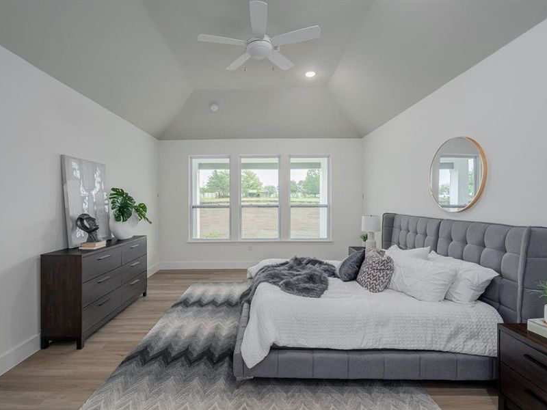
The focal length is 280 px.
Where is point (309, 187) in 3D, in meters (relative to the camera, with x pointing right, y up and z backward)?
(0.75, 0.37, -6.03)

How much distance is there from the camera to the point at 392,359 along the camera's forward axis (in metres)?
2.14

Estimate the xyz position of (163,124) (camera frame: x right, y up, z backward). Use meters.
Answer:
(-2.10, 1.54, -5.27)

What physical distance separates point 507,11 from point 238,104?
3.81m

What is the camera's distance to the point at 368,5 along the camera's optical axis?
2920 millimetres

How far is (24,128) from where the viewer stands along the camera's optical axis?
2.46m

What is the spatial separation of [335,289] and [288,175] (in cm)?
351

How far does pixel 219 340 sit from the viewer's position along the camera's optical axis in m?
2.83

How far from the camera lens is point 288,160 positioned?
5906 millimetres

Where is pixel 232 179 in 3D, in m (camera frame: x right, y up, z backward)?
(-0.88, 0.54, -5.92)

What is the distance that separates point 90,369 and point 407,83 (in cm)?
443

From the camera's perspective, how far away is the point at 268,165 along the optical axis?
5994mm

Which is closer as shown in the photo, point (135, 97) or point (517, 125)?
point (517, 125)

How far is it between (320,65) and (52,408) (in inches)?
182

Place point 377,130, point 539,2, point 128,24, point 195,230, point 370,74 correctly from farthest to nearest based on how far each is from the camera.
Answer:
point 195,230, point 377,130, point 370,74, point 128,24, point 539,2

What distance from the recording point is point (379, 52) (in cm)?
336

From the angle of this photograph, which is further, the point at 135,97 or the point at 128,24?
the point at 135,97

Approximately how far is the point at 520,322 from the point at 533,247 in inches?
21.2

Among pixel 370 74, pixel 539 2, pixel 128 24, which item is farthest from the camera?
pixel 370 74

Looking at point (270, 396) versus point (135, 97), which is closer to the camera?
point (270, 396)

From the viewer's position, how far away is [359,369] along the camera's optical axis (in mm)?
2133

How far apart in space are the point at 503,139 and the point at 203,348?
322cm

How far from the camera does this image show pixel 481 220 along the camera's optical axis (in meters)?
2.71
